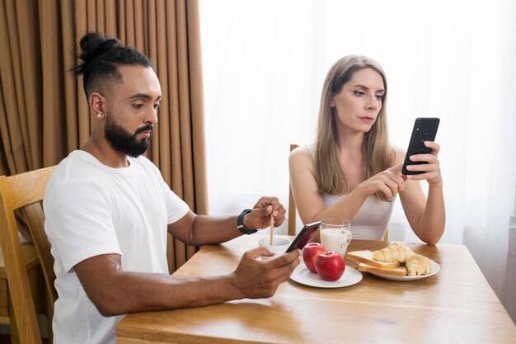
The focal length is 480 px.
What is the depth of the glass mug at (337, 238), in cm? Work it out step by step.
Edge pixels: (343, 219), (343, 257)
True span ≈ 10.9 cm
Span in the image = 257 - 219 = 38 px
Distance from the camera = focal length × true span / span in the image = 480 × 10.9 / 38 = 137.7 cm
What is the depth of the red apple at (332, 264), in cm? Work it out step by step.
Edge pixels: (315, 266), (345, 266)
True span ≈ 7.5 cm
Span in the image = 345 - 315 = 30 px
Distance from the camera = focal length × true span / span in the image = 480 × 7.5 / 30 = 120.0 cm
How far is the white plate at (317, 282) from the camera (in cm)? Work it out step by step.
Edge pixels: (290, 275), (362, 278)
True span ≈ 18.3 cm
Span in the image = √((362 - 290)² + (278 - 275)²) = 72 px
Distance from the camera = focal length × true span / span in the image = 480 × 18.3 / 72 = 122.0 cm
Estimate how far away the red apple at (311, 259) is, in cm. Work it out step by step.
Edge pixels: (320, 243), (308, 270)
True span ≈ 7.6 cm
Span in the image = √((320 - 308)² + (270 - 243)²) = 30 px
Distance from the camera = focal length × true span / span in the image = 480 × 7.6 / 30 = 121.6 cm
